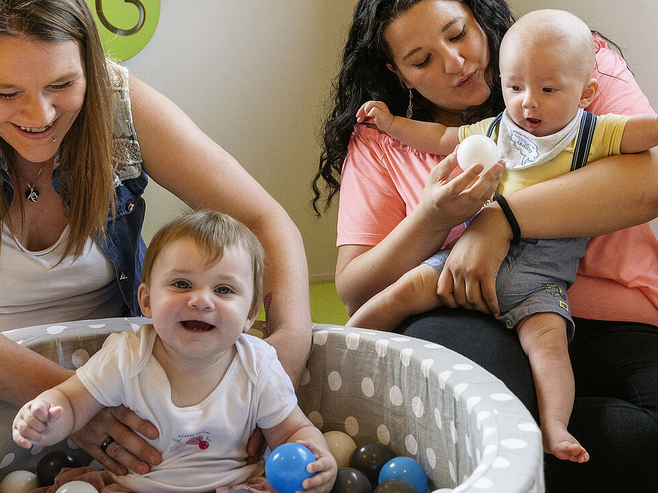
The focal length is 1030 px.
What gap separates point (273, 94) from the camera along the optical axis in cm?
331

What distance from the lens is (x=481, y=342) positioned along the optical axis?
1763mm

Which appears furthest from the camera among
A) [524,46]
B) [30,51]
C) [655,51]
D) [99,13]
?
[99,13]

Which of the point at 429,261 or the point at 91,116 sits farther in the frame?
the point at 429,261

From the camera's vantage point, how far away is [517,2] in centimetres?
283

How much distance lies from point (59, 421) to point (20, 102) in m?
0.44

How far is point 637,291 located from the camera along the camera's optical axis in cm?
195

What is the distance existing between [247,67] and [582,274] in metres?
1.59

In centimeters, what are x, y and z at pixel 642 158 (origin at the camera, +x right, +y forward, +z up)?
(54, 180, 15)

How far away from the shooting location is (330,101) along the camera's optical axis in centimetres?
299

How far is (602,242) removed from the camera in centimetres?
196

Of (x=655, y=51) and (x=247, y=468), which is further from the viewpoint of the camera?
(x=655, y=51)

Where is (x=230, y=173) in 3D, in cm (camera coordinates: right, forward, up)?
(-17, 173, 12)

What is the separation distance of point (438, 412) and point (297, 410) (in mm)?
221

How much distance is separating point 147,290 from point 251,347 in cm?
18

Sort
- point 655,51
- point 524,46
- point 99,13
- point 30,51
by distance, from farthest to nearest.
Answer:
point 99,13 > point 655,51 > point 524,46 > point 30,51

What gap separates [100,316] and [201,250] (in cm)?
54

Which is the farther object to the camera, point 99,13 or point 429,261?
point 99,13

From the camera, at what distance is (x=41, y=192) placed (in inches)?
66.1

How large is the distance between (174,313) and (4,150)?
441mm

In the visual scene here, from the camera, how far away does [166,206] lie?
10.5ft

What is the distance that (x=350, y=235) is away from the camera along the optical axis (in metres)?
2.05

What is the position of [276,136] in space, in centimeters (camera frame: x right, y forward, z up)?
(-17, 334, 36)
